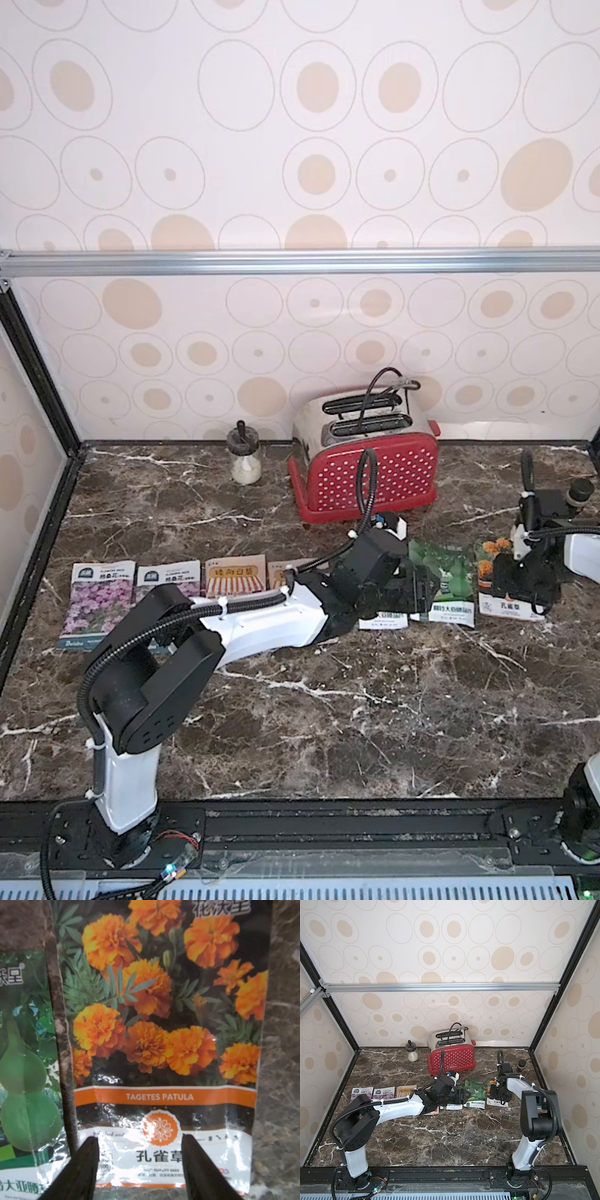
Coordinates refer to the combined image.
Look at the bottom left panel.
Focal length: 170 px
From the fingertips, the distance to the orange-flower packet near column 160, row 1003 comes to 7.6 cm.
